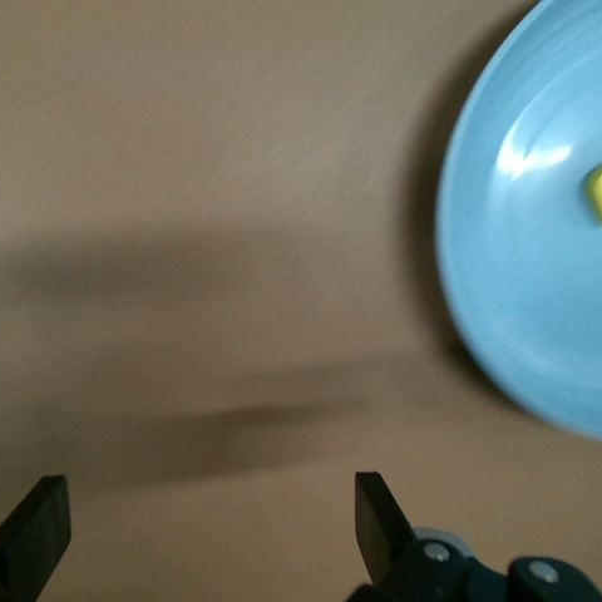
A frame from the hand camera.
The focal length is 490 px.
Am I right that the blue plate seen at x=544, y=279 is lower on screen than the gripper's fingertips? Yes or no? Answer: no
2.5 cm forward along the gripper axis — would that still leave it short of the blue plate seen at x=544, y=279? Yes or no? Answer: yes
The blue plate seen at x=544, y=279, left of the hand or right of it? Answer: right
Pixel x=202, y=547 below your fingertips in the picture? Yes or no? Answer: yes
